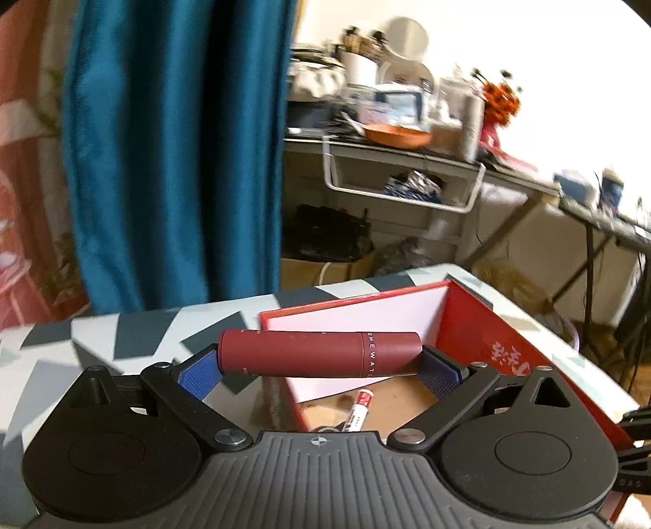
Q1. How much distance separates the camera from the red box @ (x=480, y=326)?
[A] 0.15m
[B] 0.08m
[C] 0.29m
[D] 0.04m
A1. C

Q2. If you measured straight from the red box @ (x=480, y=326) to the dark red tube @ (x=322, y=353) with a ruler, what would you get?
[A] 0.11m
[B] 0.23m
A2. B

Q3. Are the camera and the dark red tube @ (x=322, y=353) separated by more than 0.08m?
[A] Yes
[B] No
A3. A

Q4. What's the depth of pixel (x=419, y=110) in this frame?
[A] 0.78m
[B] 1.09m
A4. A

